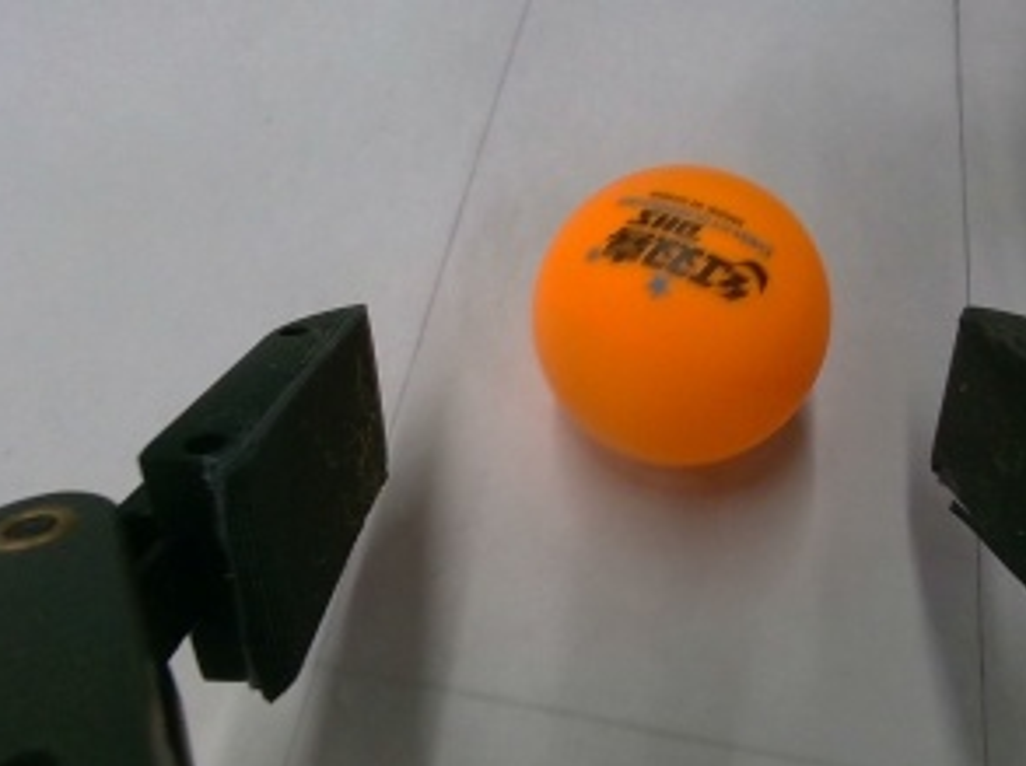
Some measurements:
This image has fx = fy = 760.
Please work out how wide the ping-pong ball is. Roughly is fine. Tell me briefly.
About 37 millimetres.
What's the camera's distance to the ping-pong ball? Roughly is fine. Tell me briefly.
Somewhere near 86 millimetres.
